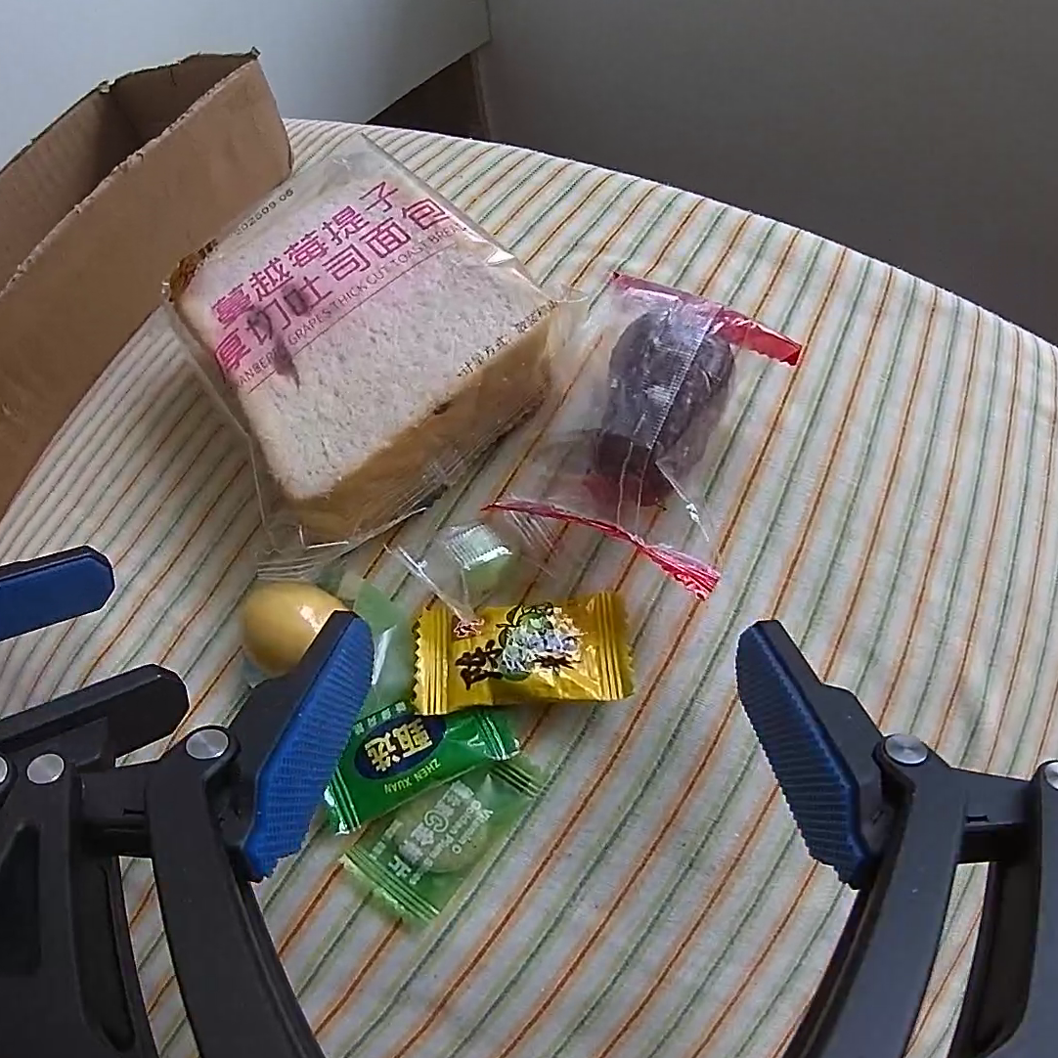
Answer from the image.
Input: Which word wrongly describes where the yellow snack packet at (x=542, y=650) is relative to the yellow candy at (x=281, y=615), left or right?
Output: Left
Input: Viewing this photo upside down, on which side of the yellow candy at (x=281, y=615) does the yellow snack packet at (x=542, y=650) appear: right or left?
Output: Left
